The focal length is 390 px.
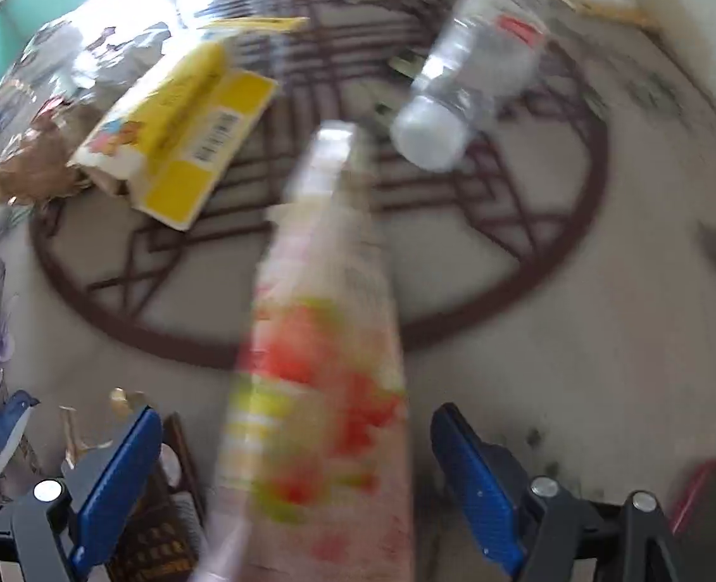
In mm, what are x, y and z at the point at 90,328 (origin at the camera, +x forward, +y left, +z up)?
(161, 133, -18)

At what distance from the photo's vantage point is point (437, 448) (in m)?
0.11

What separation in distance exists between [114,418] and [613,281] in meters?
0.24

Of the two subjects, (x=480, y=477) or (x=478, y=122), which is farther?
(x=478, y=122)

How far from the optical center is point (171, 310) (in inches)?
6.46

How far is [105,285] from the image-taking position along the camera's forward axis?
0.17 meters

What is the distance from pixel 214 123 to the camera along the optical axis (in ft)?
0.63

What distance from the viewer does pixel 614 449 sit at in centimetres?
13.1

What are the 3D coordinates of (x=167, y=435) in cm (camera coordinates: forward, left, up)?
(13.7, 7.6, -5.9)

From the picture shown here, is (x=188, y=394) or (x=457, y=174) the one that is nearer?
(x=188, y=394)

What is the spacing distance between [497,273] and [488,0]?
168 millimetres

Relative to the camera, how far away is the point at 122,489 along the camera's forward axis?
0.246ft

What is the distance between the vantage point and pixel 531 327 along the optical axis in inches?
6.10

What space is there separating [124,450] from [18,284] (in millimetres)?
186

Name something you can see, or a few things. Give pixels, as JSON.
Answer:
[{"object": "flimsy snack box", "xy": [320, 413]}]

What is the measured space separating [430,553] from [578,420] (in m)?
0.08

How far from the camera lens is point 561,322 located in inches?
6.11
